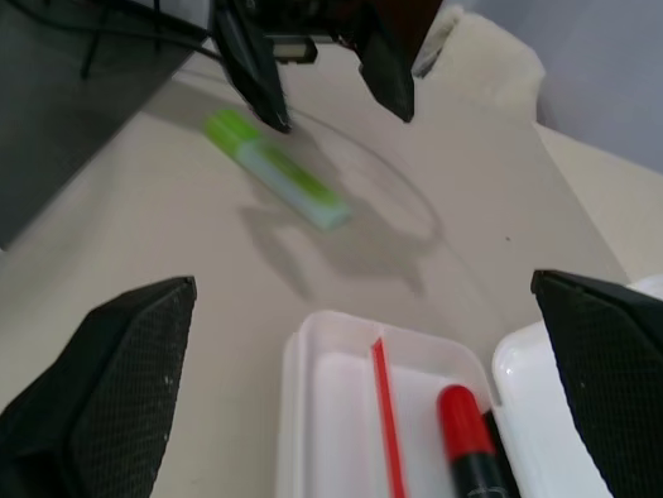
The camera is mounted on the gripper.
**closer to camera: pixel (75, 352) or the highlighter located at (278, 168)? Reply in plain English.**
Between pixel (75, 352) and the highlighter located at (278, 168), the lens is nearest to pixel (75, 352).

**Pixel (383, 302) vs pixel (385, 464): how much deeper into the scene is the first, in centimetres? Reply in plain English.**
The extra depth of pixel (383, 302) over pixel (385, 464) is 7.8 centimeters.

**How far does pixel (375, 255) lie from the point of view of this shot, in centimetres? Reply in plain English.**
Seen from the camera, pixel (375, 255) lies at a depth of 29.6 centimeters.

